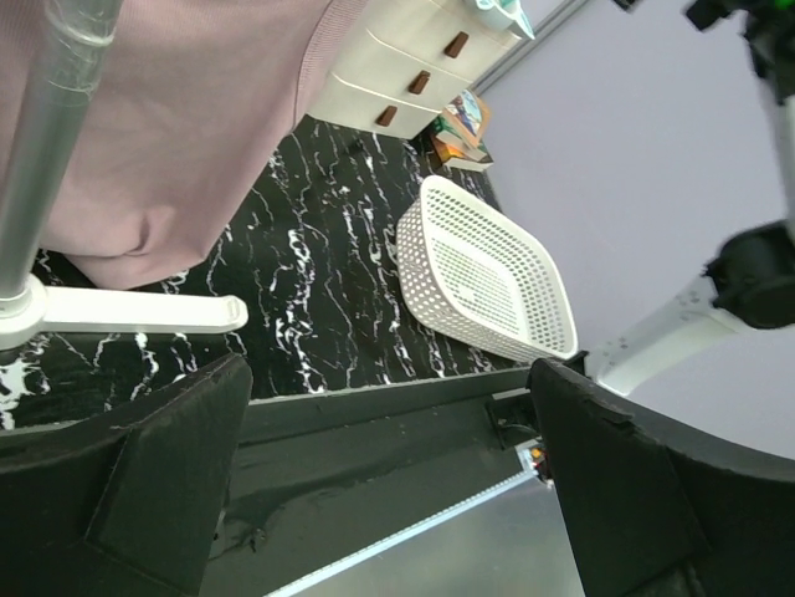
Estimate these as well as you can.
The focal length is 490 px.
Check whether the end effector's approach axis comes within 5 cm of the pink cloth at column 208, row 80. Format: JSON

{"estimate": false}

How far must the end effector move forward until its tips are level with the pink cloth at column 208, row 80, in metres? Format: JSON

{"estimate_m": 0.216}

